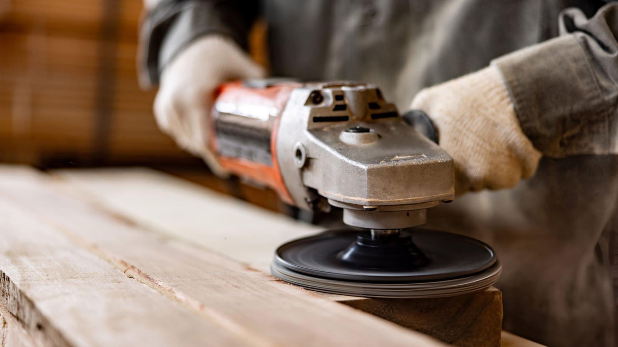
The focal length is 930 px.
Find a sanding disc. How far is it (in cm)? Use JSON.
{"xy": [382, 276], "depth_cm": 65.4}
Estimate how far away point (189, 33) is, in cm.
106.6
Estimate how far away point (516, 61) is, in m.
0.73
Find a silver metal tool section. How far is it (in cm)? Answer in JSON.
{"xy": [357, 152], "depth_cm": 66.2}
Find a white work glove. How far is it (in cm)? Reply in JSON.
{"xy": [199, 90], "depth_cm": 99.3}
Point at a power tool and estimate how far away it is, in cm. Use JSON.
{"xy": [355, 181], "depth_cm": 64.9}
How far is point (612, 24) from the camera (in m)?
0.73
